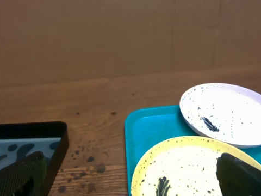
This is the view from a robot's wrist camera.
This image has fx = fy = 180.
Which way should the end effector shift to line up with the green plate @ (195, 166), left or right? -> Right.
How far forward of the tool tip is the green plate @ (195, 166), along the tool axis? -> 0.128 m.
